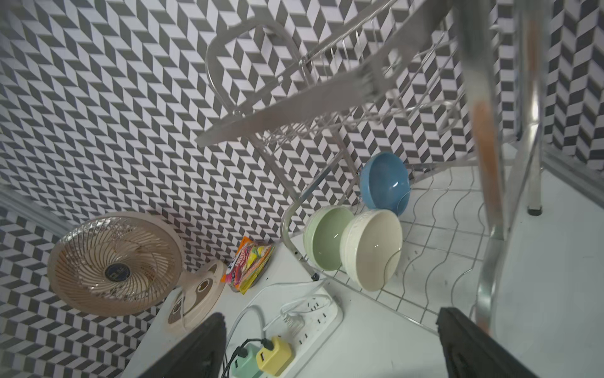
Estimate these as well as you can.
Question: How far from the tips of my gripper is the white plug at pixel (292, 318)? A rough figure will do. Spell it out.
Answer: thirty-five centimetres

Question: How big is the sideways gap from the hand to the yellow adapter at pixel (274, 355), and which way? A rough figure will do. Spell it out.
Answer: left by six centimetres

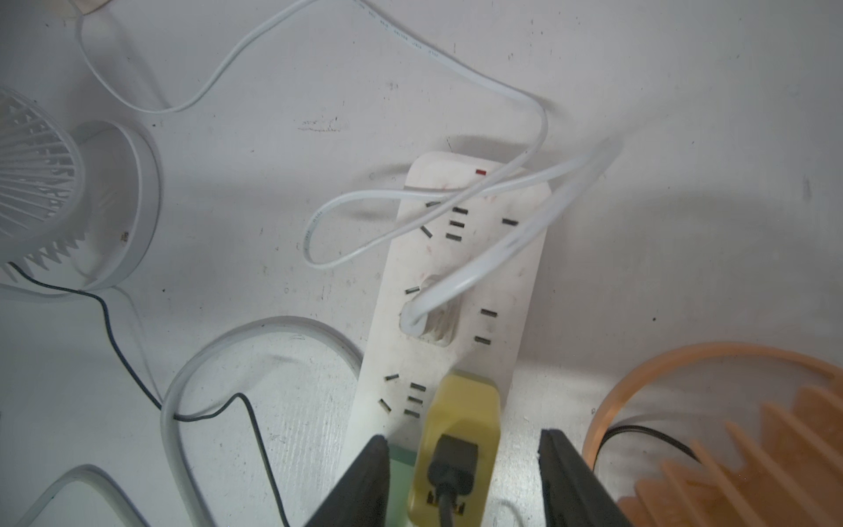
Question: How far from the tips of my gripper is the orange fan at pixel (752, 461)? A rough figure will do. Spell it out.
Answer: fourteen centimetres

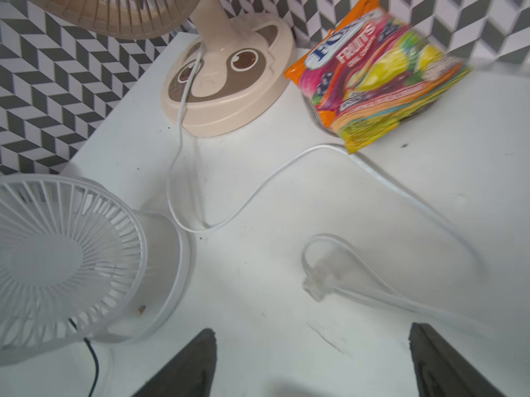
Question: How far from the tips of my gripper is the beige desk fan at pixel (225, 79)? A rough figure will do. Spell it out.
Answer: thirty-one centimetres

